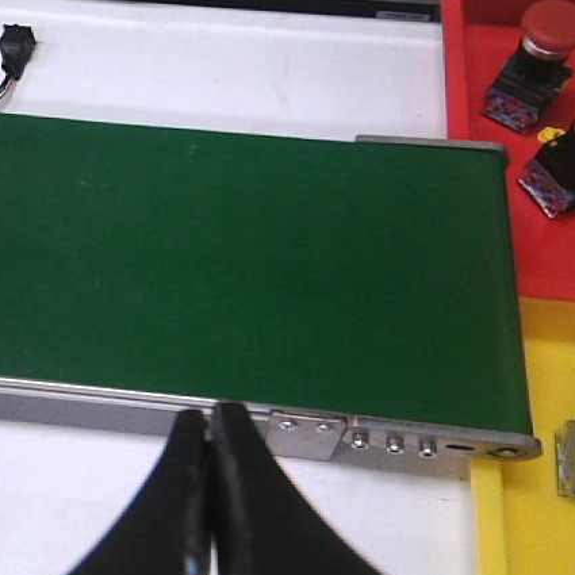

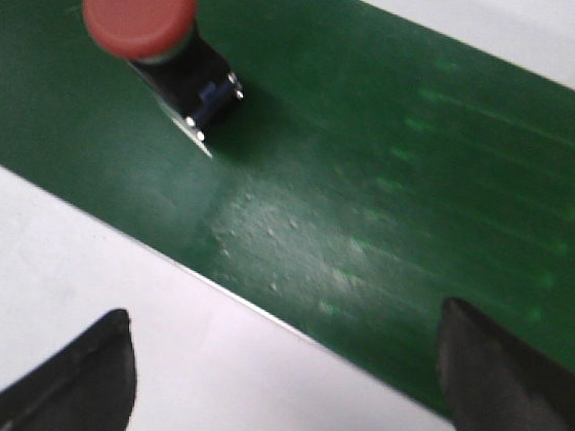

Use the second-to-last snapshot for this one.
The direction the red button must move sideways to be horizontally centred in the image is left.
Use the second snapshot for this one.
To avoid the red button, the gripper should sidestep right.
